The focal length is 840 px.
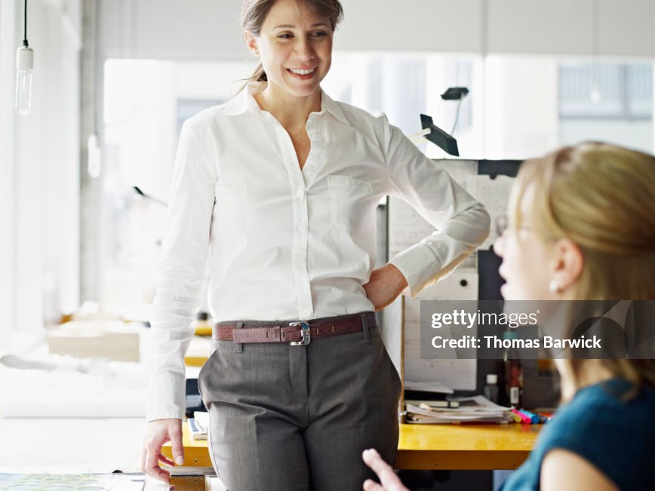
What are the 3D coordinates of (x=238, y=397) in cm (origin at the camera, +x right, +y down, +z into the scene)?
(-14, 24, 135)

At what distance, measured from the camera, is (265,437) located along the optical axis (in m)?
1.33

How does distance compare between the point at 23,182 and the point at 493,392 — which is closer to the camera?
the point at 493,392

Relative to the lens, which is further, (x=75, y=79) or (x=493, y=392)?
(x=75, y=79)

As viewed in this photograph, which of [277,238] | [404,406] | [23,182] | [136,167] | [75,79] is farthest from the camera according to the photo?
[136,167]

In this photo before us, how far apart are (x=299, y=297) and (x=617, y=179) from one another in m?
0.75

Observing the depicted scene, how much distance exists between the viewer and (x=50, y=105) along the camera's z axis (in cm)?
513

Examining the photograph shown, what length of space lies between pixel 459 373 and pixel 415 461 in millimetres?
544

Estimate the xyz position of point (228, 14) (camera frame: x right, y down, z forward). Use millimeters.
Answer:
(-709, -1651, 6004)

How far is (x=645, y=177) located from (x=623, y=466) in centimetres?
23

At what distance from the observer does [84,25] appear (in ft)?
19.6

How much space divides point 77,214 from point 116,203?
78cm

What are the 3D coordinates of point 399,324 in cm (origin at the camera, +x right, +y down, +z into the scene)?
(18, 19, 207)

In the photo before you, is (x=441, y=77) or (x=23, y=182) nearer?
(x=23, y=182)

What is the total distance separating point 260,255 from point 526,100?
641 cm

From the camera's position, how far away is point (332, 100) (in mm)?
1566

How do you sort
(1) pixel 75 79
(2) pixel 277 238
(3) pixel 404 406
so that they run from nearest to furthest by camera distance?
(2) pixel 277 238
(3) pixel 404 406
(1) pixel 75 79

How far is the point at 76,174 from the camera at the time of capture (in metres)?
5.81

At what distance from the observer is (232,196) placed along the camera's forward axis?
55.7 inches

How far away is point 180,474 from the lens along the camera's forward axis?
1747mm

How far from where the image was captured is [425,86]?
6550 mm

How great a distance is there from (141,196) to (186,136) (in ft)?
5.41

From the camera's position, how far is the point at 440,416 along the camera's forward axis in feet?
6.91
